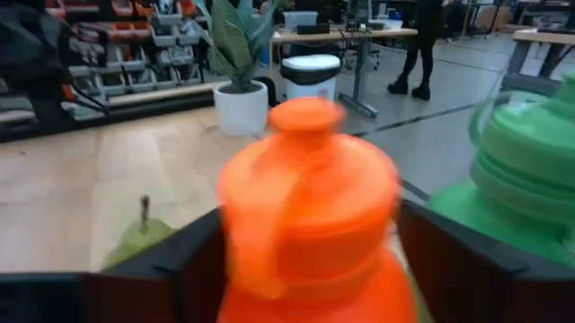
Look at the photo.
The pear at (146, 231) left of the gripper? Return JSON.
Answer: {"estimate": true}
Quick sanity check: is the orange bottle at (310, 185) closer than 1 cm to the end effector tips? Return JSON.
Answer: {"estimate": false}
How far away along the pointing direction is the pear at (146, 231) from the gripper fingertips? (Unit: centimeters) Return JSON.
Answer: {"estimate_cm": 11.3}
